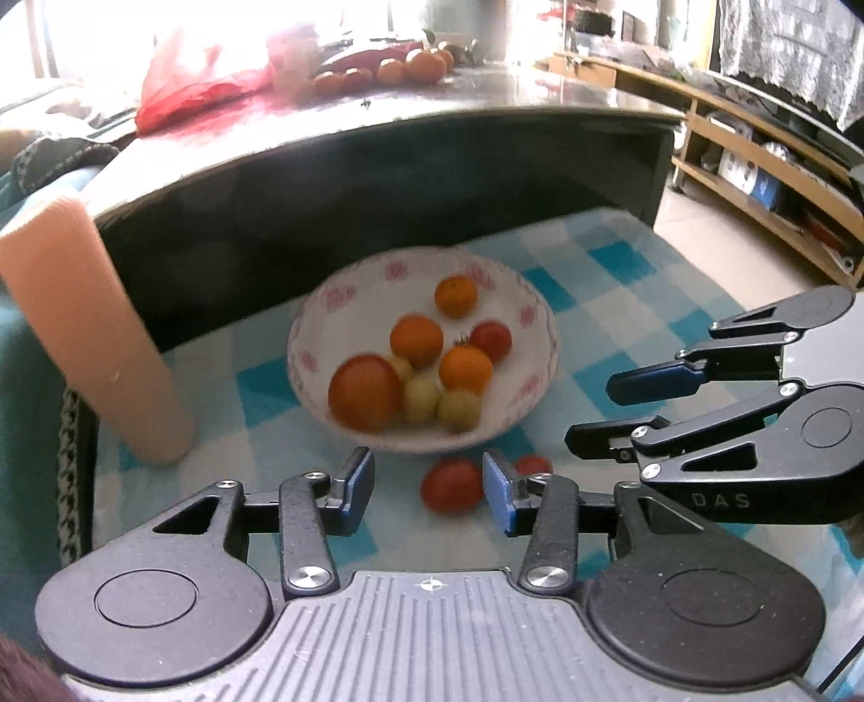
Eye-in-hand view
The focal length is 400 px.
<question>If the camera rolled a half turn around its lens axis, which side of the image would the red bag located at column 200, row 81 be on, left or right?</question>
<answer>right</answer>
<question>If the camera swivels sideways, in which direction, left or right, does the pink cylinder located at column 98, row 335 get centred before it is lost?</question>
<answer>left</answer>
